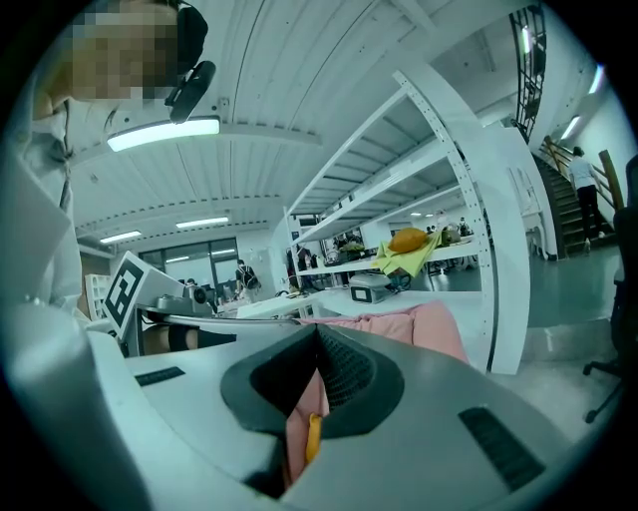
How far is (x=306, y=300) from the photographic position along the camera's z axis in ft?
4.75

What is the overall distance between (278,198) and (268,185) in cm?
60.6

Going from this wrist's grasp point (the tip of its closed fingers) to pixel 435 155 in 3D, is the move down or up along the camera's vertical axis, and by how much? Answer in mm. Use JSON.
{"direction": "up", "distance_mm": 466}

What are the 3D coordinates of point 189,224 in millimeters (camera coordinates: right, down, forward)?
(-2762, -604, 2561)

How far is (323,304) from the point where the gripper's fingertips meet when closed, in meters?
1.45

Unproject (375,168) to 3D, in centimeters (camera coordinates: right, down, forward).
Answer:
(51.2, -79.0, 125.4)

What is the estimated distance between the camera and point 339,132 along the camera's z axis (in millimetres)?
1802

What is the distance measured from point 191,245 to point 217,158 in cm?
335.8

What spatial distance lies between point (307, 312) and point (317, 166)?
2468 mm

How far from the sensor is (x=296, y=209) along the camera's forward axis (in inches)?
71.82

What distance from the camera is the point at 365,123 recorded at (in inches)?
28.32

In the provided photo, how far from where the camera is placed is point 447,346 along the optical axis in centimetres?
31.0

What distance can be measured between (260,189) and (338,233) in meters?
2.05

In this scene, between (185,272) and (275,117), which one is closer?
(275,117)

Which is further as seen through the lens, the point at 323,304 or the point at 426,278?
the point at 426,278

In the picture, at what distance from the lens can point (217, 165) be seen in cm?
182.4

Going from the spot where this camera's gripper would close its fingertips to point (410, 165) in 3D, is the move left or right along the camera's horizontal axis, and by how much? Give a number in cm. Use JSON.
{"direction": "right", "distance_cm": 42.7}

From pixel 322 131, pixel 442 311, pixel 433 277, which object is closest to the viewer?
pixel 442 311

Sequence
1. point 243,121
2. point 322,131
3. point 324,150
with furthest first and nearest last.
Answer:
1. point 324,150
2. point 322,131
3. point 243,121

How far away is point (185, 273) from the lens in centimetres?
356.8

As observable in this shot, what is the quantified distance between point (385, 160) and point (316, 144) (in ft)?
3.68

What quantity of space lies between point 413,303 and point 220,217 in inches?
144.98

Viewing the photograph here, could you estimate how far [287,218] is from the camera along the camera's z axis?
2011mm

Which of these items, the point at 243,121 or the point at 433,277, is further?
the point at 433,277

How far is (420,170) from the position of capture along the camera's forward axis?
557 millimetres

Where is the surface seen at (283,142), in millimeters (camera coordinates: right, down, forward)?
(-467, -1395, 1622)

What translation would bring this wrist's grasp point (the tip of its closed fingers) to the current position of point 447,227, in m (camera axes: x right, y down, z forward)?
(0.584, -0.170, 0.455)
